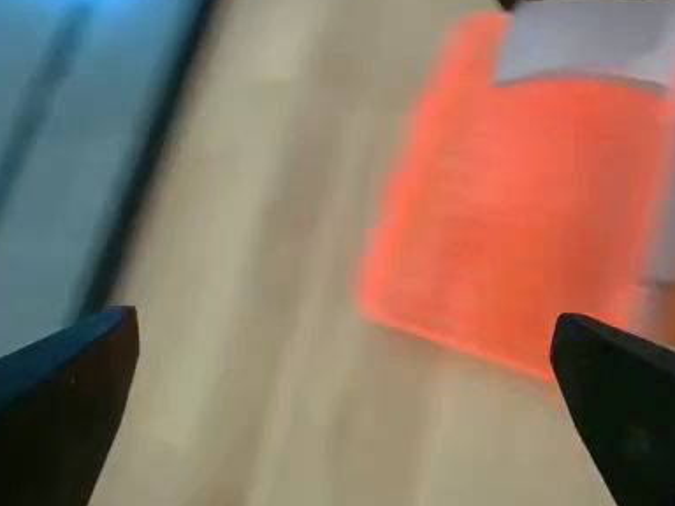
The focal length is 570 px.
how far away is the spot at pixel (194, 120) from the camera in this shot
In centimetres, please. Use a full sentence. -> In this image, the depth of the spot at pixel (194, 120) is roughly 46.0 centimetres.
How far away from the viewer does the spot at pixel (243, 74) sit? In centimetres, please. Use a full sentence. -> The z-distance from the camera to the spot at pixel (243, 74) is 46.3 centimetres.
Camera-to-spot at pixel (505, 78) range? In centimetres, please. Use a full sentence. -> The camera is separated from the spot at pixel (505, 78) by 25.0 centimetres.
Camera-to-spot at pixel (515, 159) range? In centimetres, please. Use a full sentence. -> The spot at pixel (515, 159) has a depth from the camera of 37.1 centimetres.
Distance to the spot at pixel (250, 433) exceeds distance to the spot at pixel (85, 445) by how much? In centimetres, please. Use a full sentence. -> The distance from the camera to the spot at pixel (250, 433) exceeds that to the spot at pixel (85, 445) by 27.2 centimetres.
